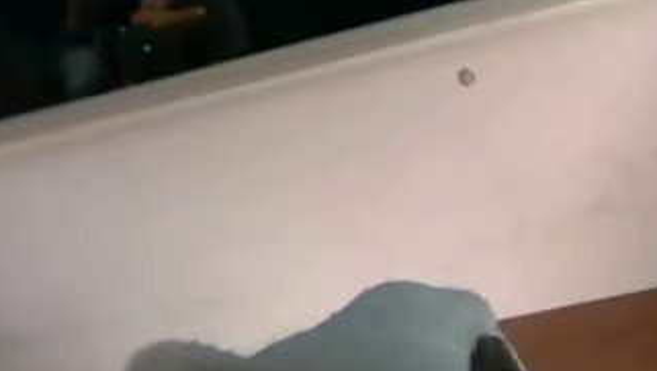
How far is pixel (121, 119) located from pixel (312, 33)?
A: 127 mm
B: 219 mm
B

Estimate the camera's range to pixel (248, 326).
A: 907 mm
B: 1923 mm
A

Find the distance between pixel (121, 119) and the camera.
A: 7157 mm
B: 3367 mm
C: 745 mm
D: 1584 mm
C

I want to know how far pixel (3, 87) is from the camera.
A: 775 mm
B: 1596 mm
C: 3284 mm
A

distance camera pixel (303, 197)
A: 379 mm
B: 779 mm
B

